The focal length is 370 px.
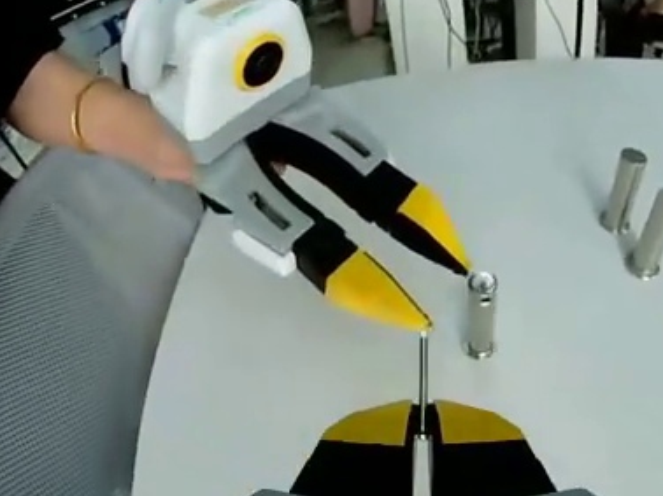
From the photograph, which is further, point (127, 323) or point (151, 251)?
point (151, 251)

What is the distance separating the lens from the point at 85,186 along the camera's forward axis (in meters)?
0.27

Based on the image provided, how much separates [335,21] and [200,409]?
499.9 cm

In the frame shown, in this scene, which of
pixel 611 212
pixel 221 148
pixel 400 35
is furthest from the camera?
pixel 400 35

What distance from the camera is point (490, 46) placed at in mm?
2082

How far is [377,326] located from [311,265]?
0.09m

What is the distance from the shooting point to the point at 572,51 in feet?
4.84

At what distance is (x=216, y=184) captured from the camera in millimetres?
170

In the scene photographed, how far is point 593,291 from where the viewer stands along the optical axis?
0.19 metres

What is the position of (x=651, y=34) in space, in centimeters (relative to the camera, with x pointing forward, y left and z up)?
(132.6, -184.6, 131.8)

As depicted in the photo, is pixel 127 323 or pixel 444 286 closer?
pixel 444 286

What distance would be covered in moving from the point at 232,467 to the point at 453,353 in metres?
0.15

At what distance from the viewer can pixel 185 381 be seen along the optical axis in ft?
0.78

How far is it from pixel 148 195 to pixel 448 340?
0.950ft

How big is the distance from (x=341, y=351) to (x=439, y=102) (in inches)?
12.83

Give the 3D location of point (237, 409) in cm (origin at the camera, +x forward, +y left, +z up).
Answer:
(21.1, 6.2, -9.9)

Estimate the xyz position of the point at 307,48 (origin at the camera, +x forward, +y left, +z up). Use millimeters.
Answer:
(156, 14, 92)

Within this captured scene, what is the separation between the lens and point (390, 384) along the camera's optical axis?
0.645 feet

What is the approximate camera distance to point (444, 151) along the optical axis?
1.096ft

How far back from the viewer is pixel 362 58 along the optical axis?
2771mm

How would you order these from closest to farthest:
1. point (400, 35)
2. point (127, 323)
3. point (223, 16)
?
point (223, 16) < point (127, 323) < point (400, 35)

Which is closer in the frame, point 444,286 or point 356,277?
point 356,277

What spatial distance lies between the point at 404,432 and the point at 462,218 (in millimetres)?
209
